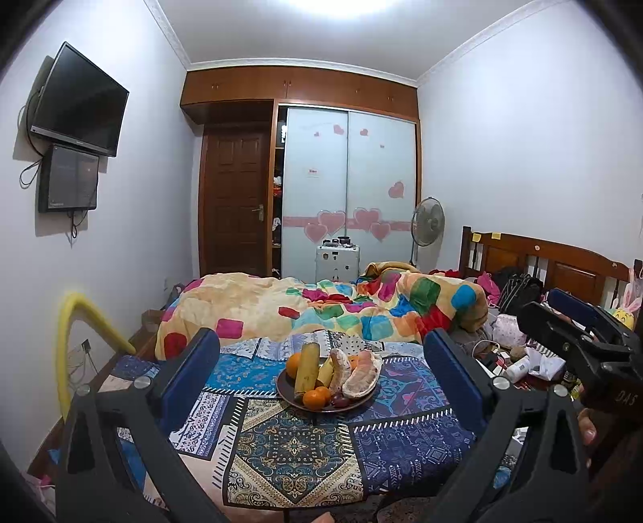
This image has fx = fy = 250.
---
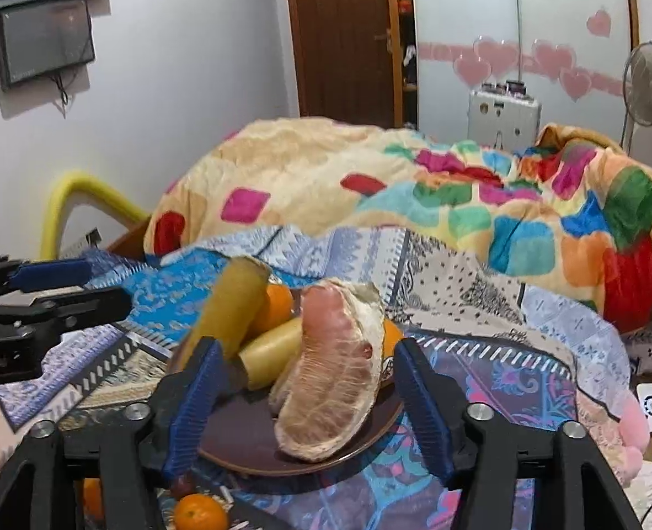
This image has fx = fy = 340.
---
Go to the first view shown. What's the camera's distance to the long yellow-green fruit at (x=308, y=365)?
Around 41.3 centimetres
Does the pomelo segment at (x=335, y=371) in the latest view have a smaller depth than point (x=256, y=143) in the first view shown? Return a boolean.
True
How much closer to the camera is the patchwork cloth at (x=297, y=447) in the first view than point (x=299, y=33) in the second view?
198.0 centimetres
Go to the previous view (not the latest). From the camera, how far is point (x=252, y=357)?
Around 63.3 centimetres
